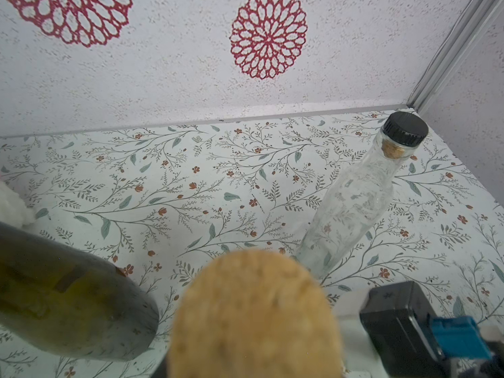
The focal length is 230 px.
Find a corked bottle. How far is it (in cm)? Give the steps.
Location: (358, 197)
Edges: (339, 176), (384, 210)
Apparent size = √((384 - 339)² + (210 - 176)²) = 56 px
Real size ≈ 5.8 cm
Depth = focal length × real size / apparent size = 230 × 5.8 / 56 = 23.8 cm
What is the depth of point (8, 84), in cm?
47.1
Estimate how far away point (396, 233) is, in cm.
41.0
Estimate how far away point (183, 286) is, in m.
0.350
